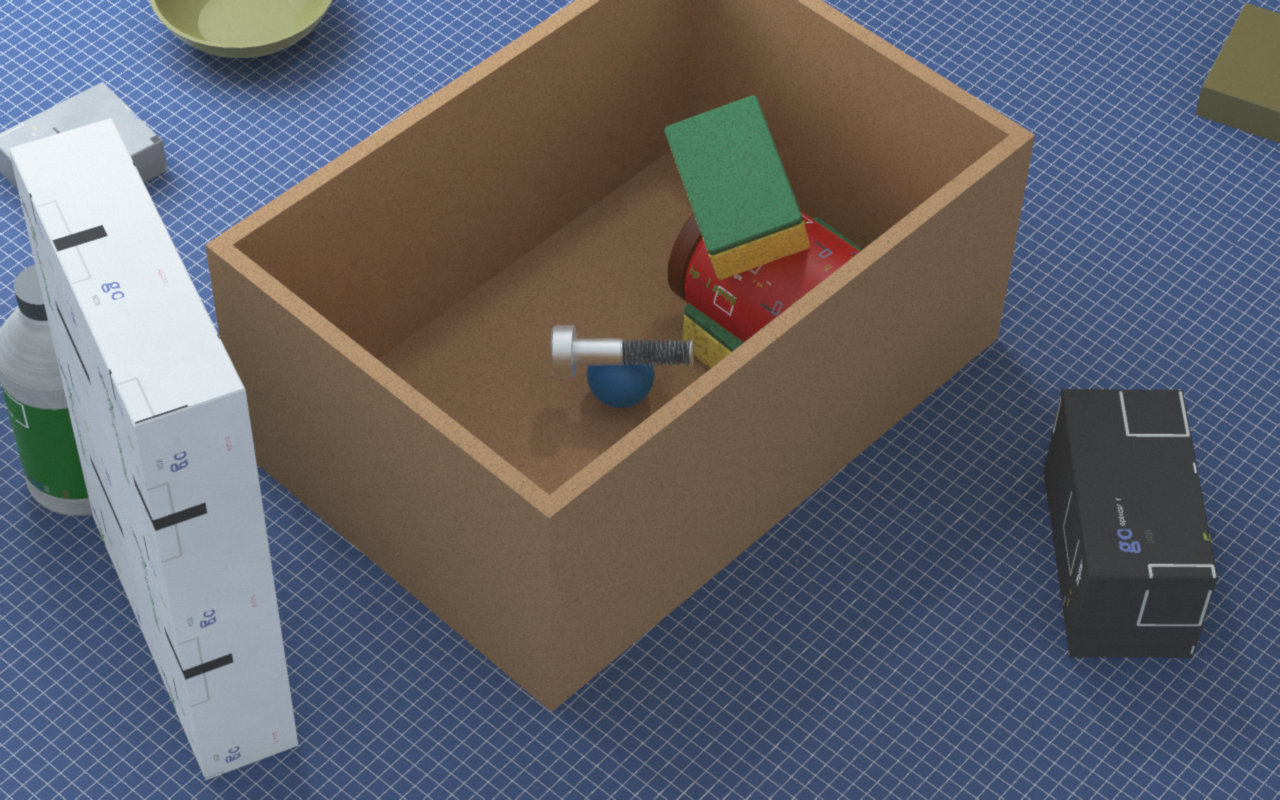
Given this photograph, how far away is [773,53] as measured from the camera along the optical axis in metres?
1.575

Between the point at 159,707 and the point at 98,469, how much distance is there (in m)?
0.136

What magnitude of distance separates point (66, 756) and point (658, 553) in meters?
0.331

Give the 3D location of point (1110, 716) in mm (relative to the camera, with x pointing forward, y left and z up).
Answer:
(1415, -254, -171)

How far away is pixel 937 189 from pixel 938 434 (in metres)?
0.143

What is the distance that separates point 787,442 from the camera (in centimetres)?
144.3

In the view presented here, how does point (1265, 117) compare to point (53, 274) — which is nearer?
point (53, 274)

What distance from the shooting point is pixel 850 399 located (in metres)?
1.475

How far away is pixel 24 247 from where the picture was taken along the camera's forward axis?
1624mm

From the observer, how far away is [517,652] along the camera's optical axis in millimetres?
1399

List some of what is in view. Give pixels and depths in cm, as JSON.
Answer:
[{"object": "ball", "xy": [620, 383], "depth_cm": 151.7}]

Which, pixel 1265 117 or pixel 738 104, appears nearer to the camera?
pixel 738 104

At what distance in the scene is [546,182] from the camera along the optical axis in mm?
1595

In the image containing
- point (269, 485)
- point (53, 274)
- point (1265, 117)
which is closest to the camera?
point (53, 274)

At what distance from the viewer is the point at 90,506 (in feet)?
4.873

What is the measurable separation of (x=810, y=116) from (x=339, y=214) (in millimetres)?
307

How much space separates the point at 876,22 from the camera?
1.773m

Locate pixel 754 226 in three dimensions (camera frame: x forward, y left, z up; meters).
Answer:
(1.475, -0.064, 0.097)
